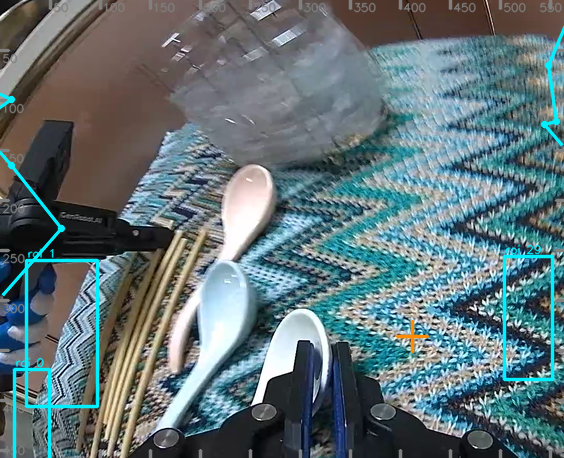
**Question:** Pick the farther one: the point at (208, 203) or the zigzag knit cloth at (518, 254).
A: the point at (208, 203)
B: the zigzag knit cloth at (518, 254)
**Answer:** A

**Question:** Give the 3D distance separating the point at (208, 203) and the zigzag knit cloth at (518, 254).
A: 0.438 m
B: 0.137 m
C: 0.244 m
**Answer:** C

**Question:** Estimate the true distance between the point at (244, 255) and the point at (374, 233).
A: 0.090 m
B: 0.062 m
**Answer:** A

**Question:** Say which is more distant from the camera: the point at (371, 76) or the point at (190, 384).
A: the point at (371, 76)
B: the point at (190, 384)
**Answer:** A

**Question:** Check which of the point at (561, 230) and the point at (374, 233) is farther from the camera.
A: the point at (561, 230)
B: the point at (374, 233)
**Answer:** B

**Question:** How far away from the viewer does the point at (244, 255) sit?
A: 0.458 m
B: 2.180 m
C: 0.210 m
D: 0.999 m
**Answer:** C

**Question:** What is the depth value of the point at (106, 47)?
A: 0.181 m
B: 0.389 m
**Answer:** B

